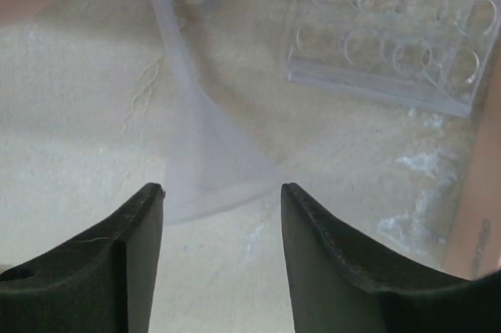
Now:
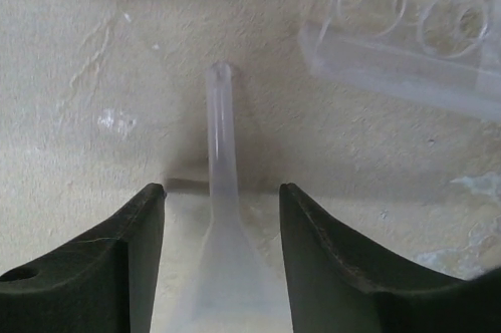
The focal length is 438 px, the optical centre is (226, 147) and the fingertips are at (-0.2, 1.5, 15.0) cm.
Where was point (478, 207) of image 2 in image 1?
[418, 180]
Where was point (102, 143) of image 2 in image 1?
[152, 143]
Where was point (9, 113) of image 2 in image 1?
[89, 124]
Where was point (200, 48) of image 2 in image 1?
[217, 74]
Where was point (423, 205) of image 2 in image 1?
[378, 180]
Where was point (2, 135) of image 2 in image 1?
[83, 140]
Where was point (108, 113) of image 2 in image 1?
[157, 121]
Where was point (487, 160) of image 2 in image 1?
[418, 144]
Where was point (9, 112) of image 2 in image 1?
[89, 123]
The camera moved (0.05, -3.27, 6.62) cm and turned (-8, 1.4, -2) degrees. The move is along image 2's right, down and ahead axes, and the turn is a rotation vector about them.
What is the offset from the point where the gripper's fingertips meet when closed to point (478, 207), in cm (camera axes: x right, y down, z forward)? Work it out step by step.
In image 1: (418, 180)
Lens distortion: small
Without the rotation = (418, 180) rotated by (8, -1.4, 2) degrees = (405, 125)
Disparity in y = 125 − 207 = -82 px
Pixels from centre = 125 − 147 = -22 px
Depth = (focal length × move down − pixels from centre × move ahead) / disparity = (438 × (-3.27) − (-22) × 6.62) / (-82) = (-1432.26 − (-145.64)) / (-82) = -1286.62 / (-82) = 15.7 cm
Right of the camera = (x − centre x) × depth / focal length = (478 − 226) × 15.7 / 438 = 9.0 cm
Down from the camera = (y − centre y) × depth / focal length = (207 − 147) × 15.7 / 438 = 2.2 cm
From the fingertips = (right, down, depth) − fingertips = (9.0, 2.2, 15.7) − (-0.2, 1.5, 15.0) = (9.2, 0.7, 0.7) cm
If I closed now, would that point be between the fingertips? no
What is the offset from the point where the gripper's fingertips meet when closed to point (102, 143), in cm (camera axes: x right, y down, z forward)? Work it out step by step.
In image 1: (152, 143)
Lens distortion: small
Without the rotation = (152, 143) rotated by (8, -1.4, 2) degrees = (141, 78)
Disparity in y = 78 − 143 = -65 px
Pixels from centre = 78 − 147 = -69 px
Depth = (focal length × move down − pixels from centre × move ahead) / disparity = (438 × (-3.27) − (-69) × 6.62) / (-65) = (-1432.26 − (-456.78)) / (-65) = -975.48 / (-65) = 15.0 cm
Right of the camera = (x − centre x) × depth / focal length = (102 − 226) × 15.0 / 438 = -4.2 cm
Down from the camera = (y − centre y) × depth / focal length = (143 − 147) × 15.0 / 438 = -0.1 cm
From the fingertips = (right, down, depth) − fingertips = (-4.2, -0.1, 15.0) − (-0.2, 1.5, 15.0) = (-4.0, -1.6, 0.0) cm
If I closed now, would that point be between the fingertips? maybe
